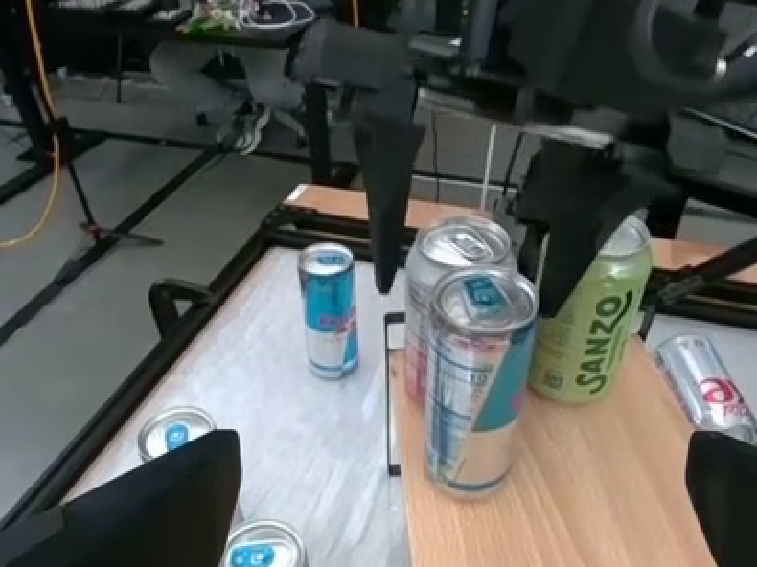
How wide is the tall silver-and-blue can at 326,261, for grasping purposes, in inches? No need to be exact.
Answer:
2 in
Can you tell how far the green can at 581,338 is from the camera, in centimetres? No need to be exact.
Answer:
38 cm
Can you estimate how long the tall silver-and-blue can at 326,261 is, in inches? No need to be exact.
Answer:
5 in
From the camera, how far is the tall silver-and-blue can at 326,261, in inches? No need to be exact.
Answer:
23 in
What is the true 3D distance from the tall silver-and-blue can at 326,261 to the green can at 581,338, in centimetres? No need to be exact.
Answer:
28 cm
